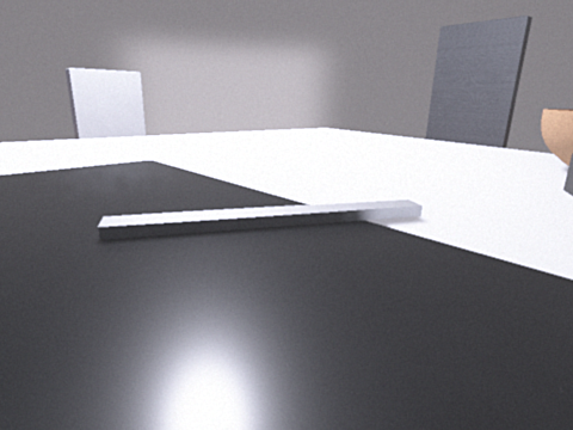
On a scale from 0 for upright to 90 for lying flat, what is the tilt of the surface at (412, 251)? 90 degrees
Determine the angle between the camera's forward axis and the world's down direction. 72 degrees
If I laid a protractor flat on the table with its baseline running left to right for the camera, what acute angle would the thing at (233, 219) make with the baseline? 16 degrees
